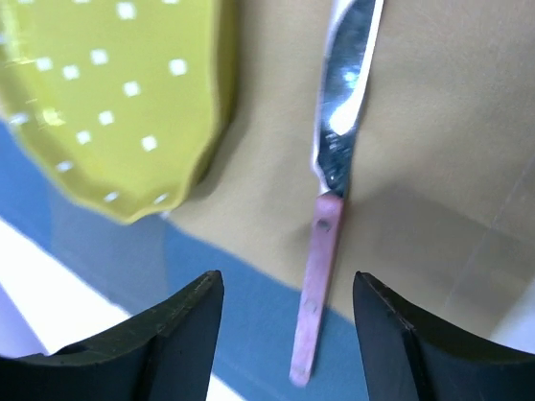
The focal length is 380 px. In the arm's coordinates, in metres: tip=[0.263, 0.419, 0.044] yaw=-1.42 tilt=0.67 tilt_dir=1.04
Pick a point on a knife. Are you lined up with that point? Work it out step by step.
Knife: pixel (355, 18)
Spot straight below the gripper: (322, 250)
Offset right in the image ≈ 0.010 m
Offset up in the image ≈ 0.093 m
Image right, in the arm's axes = (cos(yaw), sin(yaw)) = (cos(-1.42), sin(-1.42)) = (0.150, -0.989)
Image up, in the arm's axes = (-sin(yaw), cos(yaw)) = (0.989, 0.150)
Move = offset right · image right + offset up · image up = 0.010 · (0.150, -0.989) + 0.093 · (0.989, 0.150) = (0.093, 0.004) m
Target = tip + move = (0.263, 0.419) + (0.093, 0.004) = (0.356, 0.423) m
Length of the move = √(0.093² + 0.004²) = 0.093 m
Lined up (within 0.02 m)? 0.093 ≥ 0.02, so no
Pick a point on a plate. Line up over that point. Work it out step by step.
Plate: pixel (114, 90)
Spot straight below the gripper: (322, 250)
Offset right in the image ≈ -0.122 m
Offset up in the image ≈ 0.064 m
Image right, in the arm's axes = (cos(yaw), sin(yaw)) = (cos(-1.42), sin(-1.42)) = (0.150, -0.989)
Image up, in the arm's axes = (-sin(yaw), cos(yaw)) = (0.989, 0.150)
Move = offset right · image right + offset up · image up = -0.122 · (0.150, -0.989) + 0.064 · (0.989, 0.150) = (0.045, 0.130) m
Target = tip + move = (0.263, 0.419) + (0.045, 0.130) = (0.308, 0.549) m
Length of the move = √(0.045² + 0.130²) = 0.138 m
Already lined up (within 0.02 m)? 0.138 ≥ 0.02, so no
